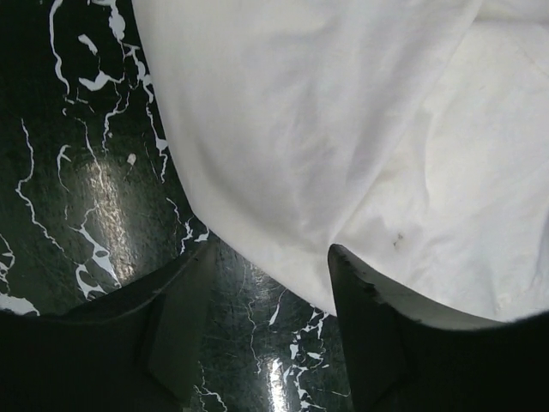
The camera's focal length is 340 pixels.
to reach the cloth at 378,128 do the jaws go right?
yes

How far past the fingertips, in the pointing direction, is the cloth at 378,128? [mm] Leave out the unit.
76

